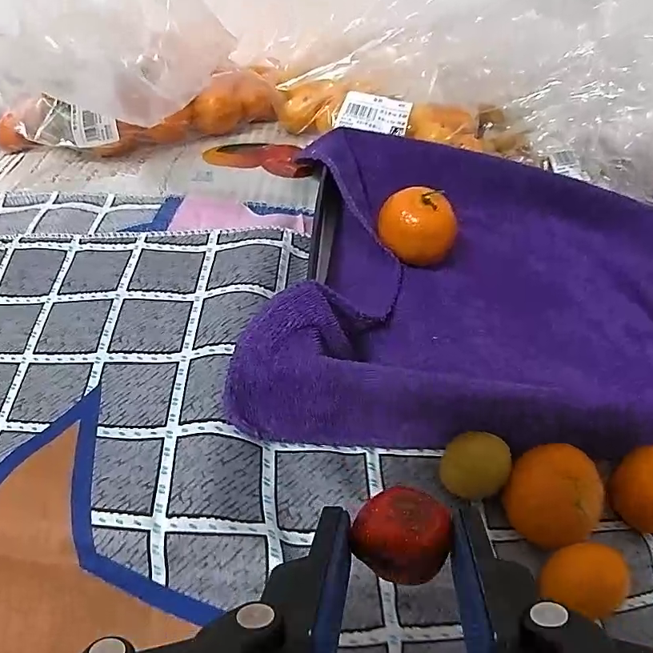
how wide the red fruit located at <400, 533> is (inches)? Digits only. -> 0.9
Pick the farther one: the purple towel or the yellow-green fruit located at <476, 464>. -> purple towel
